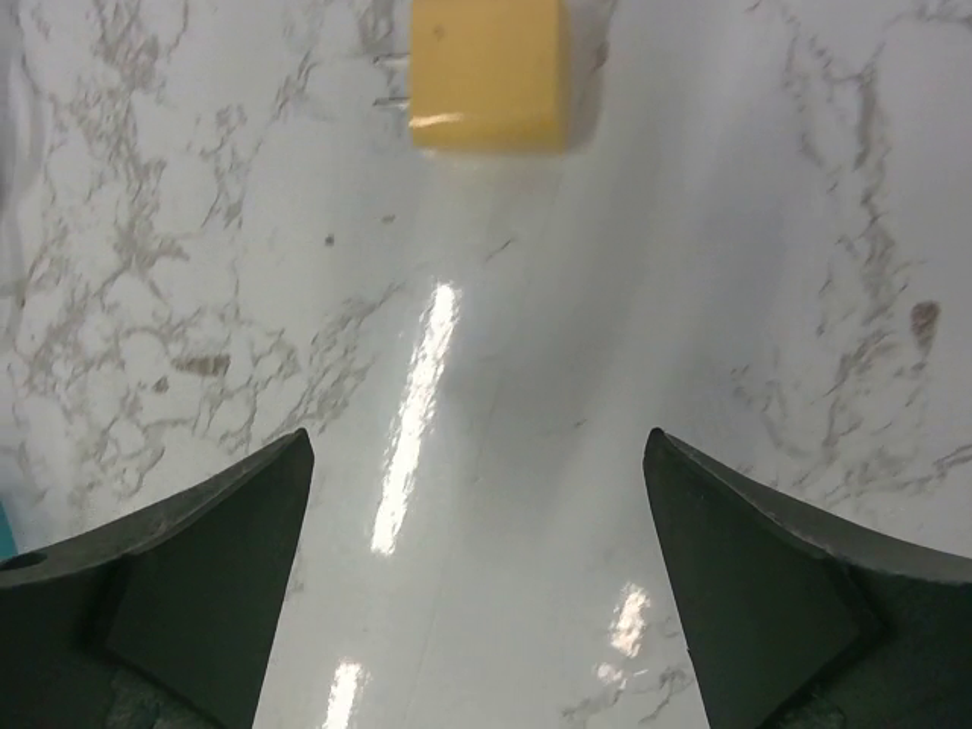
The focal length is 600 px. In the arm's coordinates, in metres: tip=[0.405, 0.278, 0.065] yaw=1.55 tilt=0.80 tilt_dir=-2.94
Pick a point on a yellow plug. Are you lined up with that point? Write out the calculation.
Yellow plug: pixel (491, 59)
Going straight down, the gripper lands at: (512, 414)
Offset right in the image: about 0.001 m
Offset up in the image: about 0.101 m
Image right, in the arm's axes = (cos(yaw), sin(yaw)) = (cos(1.55), sin(1.55)) = (0.021, 1.000)
Image up, in the arm's axes = (-sin(yaw), cos(yaw)) = (-1.000, 0.021)
Move = offset right * image right + offset up * image up = 0.001 * (0.021, 1.000) + 0.101 * (-1.000, 0.021) = (-0.101, 0.003) m
Goal = tip + move = (0.405, 0.278) + (-0.101, 0.003) = (0.304, 0.281) m
Distance to move = sqrt((-0.101)^2 + 0.003^2) = 0.101 m
Lined up (within 0.02 m)? 0.101 >= 0.02, so no
